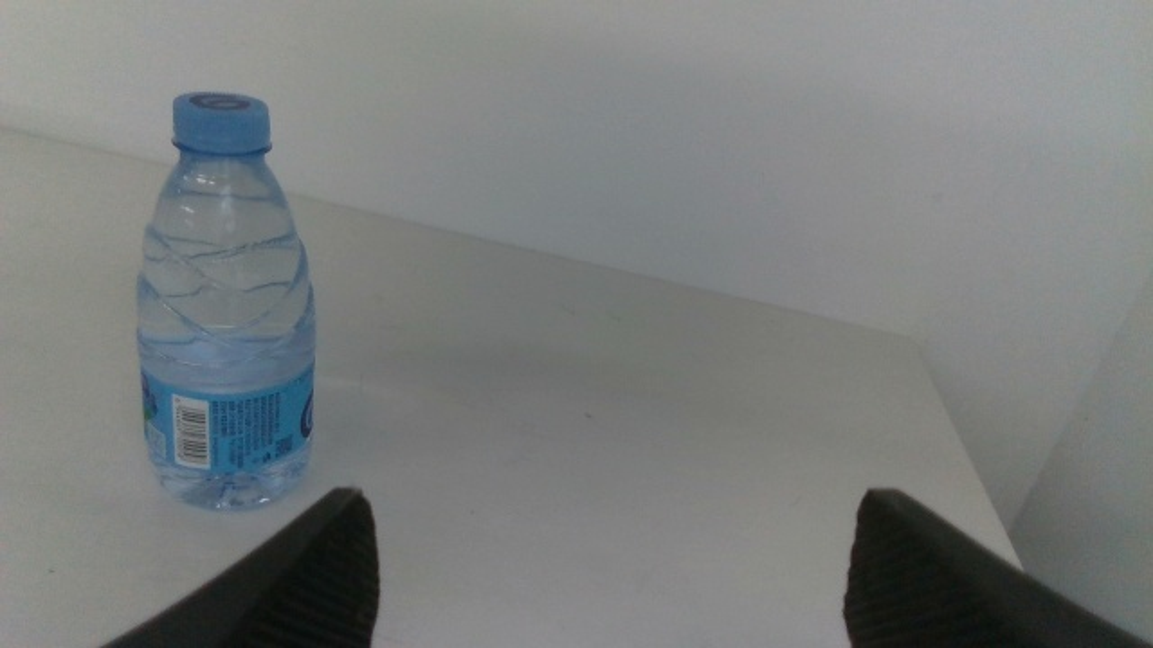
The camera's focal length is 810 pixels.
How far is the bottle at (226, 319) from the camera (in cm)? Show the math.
Physical size ≈ 16.7 cm
Edges: (226, 94), (226, 508)
Apparent size = 508 - 94 = 414 px
Distance = focal length · physical size / apparent size = 810 · 16.7 / 414 = 32.7 cm
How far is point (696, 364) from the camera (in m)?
0.540
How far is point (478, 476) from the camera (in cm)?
39.6
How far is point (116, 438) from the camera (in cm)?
37.0
